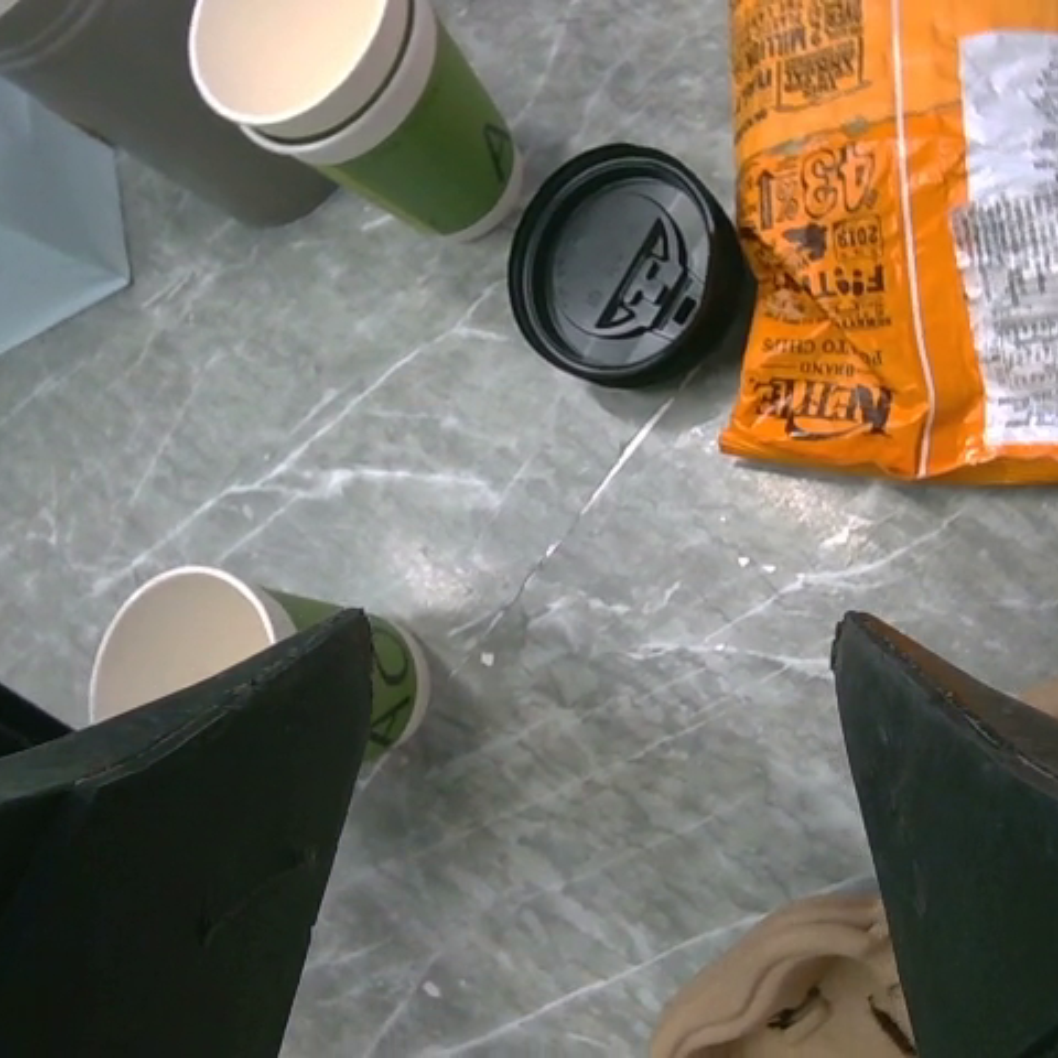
Measured from the camera, the brown pulp cup carrier at x=805, y=990 is 0.286 metres away.
Measured from the camera, the orange snack bag is 0.304 metres away.
Measured from the camera, the white-and-green cup at x=192, y=622 is 0.321 metres away.
Measured from the camera, the round black lid is 0.350 metres away.
To fit around the round black lid, the fingers should spread 0.095 metres.
